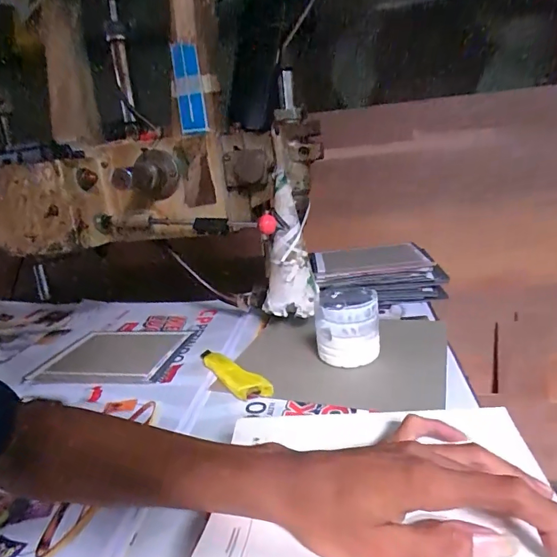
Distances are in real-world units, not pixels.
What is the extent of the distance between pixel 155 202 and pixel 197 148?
0.106 meters

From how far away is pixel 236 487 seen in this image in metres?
0.269

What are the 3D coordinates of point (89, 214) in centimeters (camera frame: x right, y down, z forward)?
(-28.1, -9.6, 63.3)

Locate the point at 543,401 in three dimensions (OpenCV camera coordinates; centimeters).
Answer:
(89.3, 41.4, 143.1)

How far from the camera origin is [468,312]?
1466 millimetres

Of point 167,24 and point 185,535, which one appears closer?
point 185,535

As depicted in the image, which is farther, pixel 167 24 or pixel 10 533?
pixel 167 24

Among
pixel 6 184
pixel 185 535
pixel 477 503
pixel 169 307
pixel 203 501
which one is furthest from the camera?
pixel 169 307

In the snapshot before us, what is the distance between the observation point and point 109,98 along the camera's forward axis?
0.678m

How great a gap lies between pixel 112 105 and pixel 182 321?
0.389 meters

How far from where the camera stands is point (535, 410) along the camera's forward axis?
1.441m

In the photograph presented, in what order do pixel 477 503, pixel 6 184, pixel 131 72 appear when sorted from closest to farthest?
1. pixel 477 503
2. pixel 6 184
3. pixel 131 72

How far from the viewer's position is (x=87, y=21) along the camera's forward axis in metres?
0.649

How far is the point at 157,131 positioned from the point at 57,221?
7.90 inches

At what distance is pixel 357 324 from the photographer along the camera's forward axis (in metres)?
0.540

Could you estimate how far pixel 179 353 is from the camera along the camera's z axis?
0.673 m

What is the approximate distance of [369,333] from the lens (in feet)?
1.831

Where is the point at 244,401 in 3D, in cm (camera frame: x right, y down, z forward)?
(-4.2, 15.2, 52.3)

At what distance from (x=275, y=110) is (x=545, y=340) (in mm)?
1271

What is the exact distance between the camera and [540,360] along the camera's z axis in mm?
1424

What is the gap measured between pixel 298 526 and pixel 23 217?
0.582 metres

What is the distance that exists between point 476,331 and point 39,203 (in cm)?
137.4

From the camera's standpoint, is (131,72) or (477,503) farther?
(131,72)
